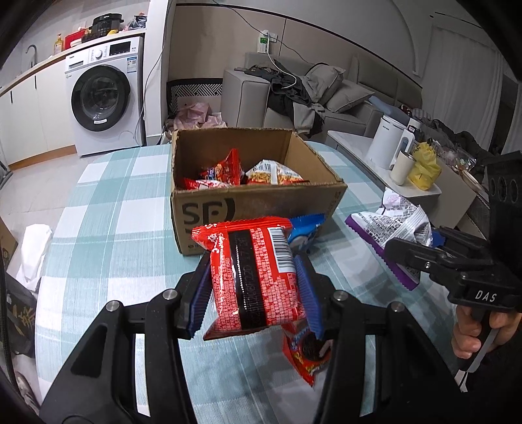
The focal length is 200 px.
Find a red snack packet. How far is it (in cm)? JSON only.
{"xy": [254, 281], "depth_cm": 9.7}
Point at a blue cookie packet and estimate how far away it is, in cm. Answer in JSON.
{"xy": [305, 225], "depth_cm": 25.7}
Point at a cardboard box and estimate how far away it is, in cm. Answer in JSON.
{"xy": [196, 150], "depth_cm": 36.5}
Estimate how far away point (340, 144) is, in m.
1.161
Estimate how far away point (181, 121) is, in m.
2.008
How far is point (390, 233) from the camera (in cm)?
15.2
